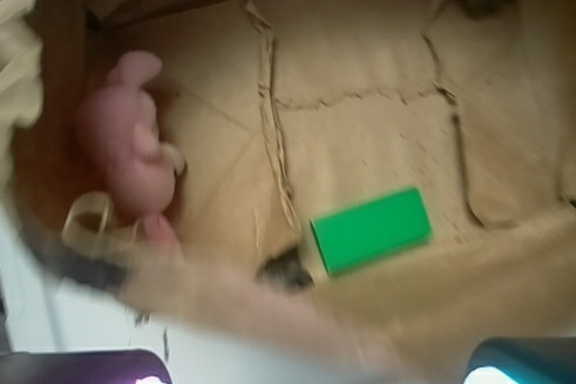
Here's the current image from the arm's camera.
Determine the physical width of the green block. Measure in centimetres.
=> 3.0 centimetres
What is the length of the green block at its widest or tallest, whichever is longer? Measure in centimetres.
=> 6.2 centimetres
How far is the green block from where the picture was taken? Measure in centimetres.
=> 20.9 centimetres
